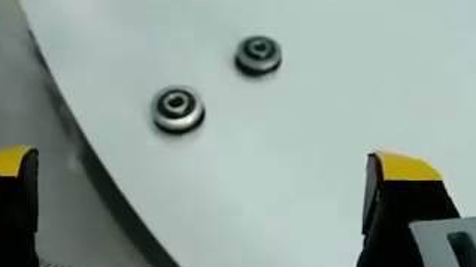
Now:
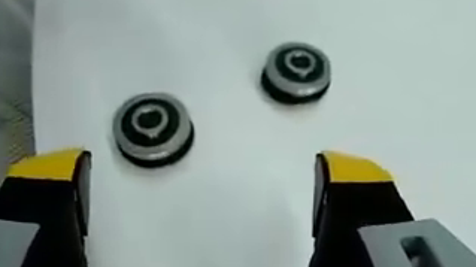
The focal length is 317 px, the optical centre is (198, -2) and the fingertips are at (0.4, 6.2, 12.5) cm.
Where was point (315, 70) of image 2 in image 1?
[270, 52]
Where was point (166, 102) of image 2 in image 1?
[184, 90]
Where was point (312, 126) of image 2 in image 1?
[275, 89]
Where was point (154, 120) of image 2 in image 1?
[178, 102]
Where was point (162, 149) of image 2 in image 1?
[188, 119]
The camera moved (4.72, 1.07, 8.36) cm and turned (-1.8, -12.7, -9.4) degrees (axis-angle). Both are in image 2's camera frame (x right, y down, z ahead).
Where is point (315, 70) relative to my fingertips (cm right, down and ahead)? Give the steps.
In image 1: (270, 52)
Lens distortion: too large to triangulate
Estimated depth ≈ 17.9 cm
Right of the camera ≈ 7.1 cm
Down from the camera ≈ 4.4 cm
From the fingertips = (right, down, depth) - fingertips = (7.1, 4.4, 17.9) - (0.4, 6.2, 12.5) = (6.7, -1.8, 5.4) cm
Is that point where the fingertips would close? no
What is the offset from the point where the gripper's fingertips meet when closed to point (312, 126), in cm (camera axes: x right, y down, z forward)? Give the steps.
In image 1: (275, 89)
Lens distortion: too large to triangulate
Estimated depth ≈ 16.8 cm
Right of the camera ≈ 6.8 cm
Down from the camera ≈ 7.5 cm
From the fingertips = (right, down, depth) - fingertips = (6.8, 7.5, 16.8) - (0.4, 6.2, 12.5) = (6.4, 1.3, 4.3) cm
Is that point where the fingertips would close? no
